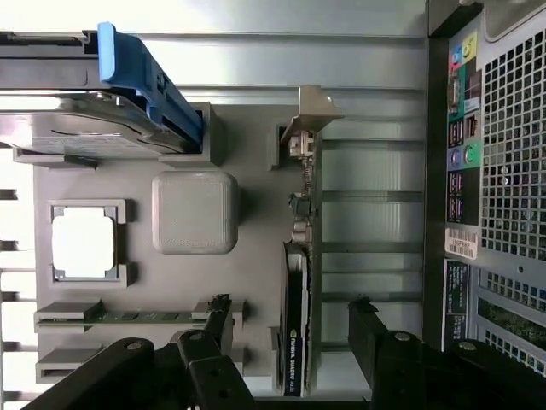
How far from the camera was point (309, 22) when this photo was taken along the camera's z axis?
25.4 cm

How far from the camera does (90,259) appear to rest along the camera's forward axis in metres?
0.238

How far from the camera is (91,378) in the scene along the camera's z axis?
0.082 m

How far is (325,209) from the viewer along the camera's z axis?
260 mm

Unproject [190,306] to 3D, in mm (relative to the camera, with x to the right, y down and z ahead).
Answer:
(-62, 74, 256)

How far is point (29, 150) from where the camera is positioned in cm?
21.3

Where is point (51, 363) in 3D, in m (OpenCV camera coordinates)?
(-0.155, 0.108, 0.233)

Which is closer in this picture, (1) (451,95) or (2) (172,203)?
(2) (172,203)

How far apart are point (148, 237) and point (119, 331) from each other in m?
0.075

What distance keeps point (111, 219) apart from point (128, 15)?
15.7 cm

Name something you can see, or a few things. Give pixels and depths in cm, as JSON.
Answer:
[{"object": "processor", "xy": [83, 244], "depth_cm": 23.8}, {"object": "memory stick", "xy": [128, 315], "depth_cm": 24.4}, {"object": "hard drive", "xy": [78, 127], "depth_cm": 13.5}, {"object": "gpu", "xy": [298, 315], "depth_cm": 18.1}]

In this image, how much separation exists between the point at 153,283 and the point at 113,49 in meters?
0.196

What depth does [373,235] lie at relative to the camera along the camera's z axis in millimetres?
261

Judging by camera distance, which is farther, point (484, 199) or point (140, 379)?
point (484, 199)

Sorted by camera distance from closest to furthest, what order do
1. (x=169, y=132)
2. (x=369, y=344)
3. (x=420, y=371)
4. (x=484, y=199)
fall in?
1. (x=420, y=371)
2. (x=369, y=344)
3. (x=169, y=132)
4. (x=484, y=199)

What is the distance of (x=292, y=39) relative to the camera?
255 mm

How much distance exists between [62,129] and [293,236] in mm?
122

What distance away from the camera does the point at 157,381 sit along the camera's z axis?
0.309 ft
